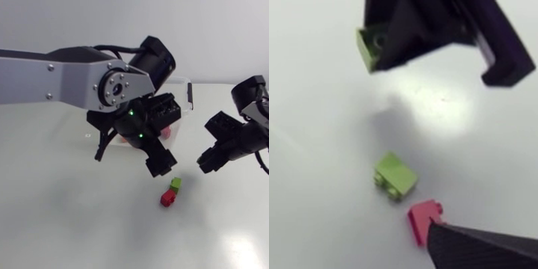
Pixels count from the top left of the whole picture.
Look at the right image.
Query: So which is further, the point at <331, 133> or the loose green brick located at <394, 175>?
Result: The point at <331, 133>
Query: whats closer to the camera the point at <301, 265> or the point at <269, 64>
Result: The point at <301, 265>
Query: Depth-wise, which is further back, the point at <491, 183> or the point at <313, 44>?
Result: The point at <313, 44>
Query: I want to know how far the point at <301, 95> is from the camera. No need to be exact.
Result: 0.29 metres
